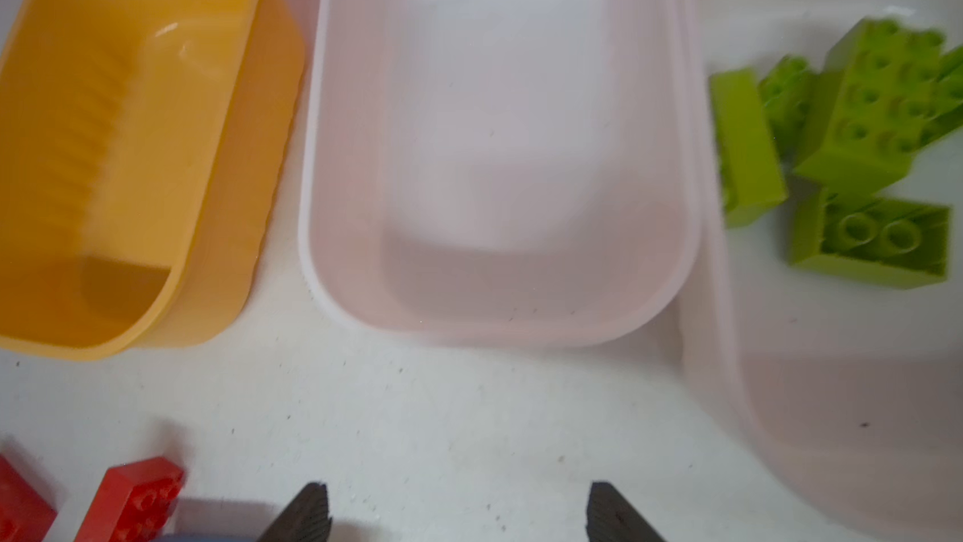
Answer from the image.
Operator: Which way would a fan aimed from the red lego near column 138, row 490 at the lime green brick near column 870, row 113 push the air, right or left as seen by the camera?
A) left
B) right
Robot: B)
Operator: A robot computes the horizontal offset from the lime green lego near column 753, row 181 to the red lego near column 138, row 490 in image pixels, with x increasing rightward. Is that offset positive or negative?
A) positive
B) negative
Robot: B)
Operator: Someone directly in front of the camera, looking back at it, wants to face the lime green brick near column 870, row 113. Should they turn right or left?
A) right
B) left
Robot: B)
